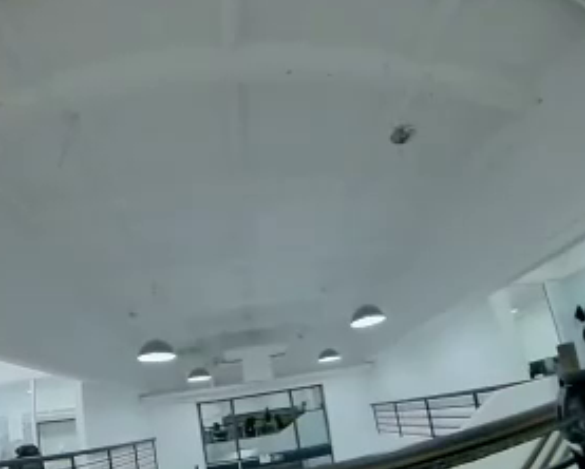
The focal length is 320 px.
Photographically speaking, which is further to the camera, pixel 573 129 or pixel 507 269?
pixel 507 269

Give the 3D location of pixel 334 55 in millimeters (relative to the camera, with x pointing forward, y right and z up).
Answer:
(2415, 294, 1352)

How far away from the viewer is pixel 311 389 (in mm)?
6561

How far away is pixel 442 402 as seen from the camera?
425.7 centimetres

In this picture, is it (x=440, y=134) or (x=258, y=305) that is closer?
(x=440, y=134)

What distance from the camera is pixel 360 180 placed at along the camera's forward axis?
11.289ft

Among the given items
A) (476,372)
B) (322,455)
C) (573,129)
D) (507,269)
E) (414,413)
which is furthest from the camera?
(322,455)

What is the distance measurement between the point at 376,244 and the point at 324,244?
734 millimetres

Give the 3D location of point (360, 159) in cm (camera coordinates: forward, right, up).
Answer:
(321.9, 64.8, 75.1)

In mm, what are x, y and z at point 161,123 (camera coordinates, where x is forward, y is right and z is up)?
(2607, -1038, 933)

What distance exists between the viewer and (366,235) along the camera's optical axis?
4.14 meters

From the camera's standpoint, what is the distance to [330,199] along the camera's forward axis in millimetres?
3608

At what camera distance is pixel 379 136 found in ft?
9.92

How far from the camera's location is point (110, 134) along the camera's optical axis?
252.6 cm

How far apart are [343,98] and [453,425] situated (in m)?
4.62

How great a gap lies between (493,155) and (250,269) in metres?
3.26

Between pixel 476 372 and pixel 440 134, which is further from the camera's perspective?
pixel 476 372

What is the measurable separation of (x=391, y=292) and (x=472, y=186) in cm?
247.8

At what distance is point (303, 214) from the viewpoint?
3.74 metres

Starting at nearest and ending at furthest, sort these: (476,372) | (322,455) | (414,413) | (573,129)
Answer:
1. (573,129)
2. (476,372)
3. (414,413)
4. (322,455)

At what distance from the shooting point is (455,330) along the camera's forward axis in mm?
4389

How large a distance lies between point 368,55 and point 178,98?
1437mm

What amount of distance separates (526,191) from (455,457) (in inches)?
123.17
